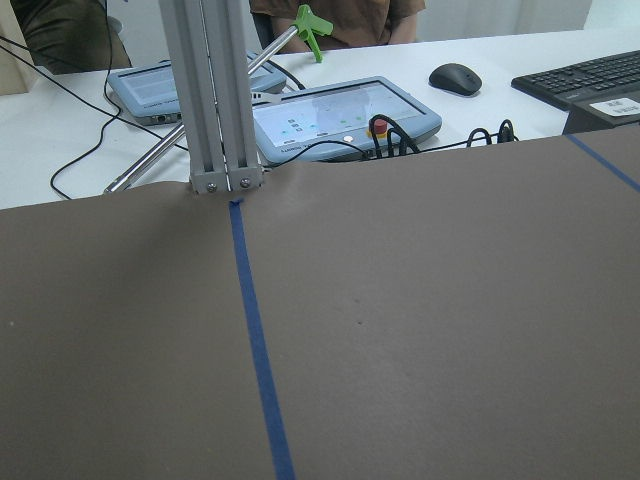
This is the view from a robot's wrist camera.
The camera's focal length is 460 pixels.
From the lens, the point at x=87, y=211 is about 17 inches away.
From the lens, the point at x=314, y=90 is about 32 inches away.
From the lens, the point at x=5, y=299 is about 14 inches away.
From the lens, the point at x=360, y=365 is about 12 inches away.
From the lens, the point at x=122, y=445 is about 10 inches away.
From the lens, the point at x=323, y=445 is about 10 inches away.
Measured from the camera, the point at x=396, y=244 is 16 inches away.
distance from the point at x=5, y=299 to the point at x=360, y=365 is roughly 11 inches
